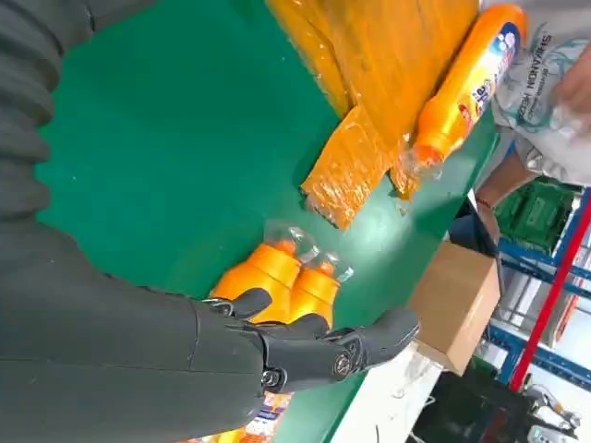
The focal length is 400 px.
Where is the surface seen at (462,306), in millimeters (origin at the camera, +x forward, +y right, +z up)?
(726, 313, -160)

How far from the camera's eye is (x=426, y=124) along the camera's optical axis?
20.77 inches

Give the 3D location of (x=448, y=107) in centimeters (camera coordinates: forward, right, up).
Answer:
(51.8, 20.4, 15.2)

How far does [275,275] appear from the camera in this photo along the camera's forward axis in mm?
382

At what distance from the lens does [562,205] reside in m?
2.207

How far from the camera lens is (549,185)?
224.6 centimetres

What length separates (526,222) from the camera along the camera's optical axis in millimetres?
2225

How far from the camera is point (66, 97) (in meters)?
0.255

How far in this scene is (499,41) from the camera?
54.8 cm

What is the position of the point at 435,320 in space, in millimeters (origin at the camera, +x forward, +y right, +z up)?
(738, 266, -188)

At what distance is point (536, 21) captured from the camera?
0.626 meters

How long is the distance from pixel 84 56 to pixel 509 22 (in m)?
0.567

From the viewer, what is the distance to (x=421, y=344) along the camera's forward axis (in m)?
0.752
